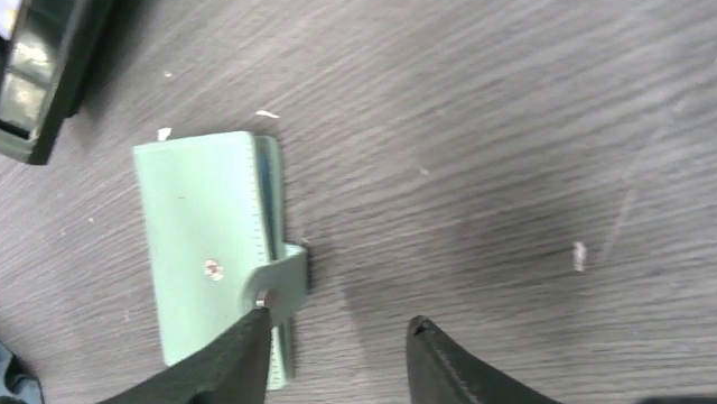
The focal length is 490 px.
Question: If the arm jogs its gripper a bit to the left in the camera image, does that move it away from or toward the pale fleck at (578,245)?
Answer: away from

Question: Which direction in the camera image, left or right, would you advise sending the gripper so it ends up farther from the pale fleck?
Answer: left

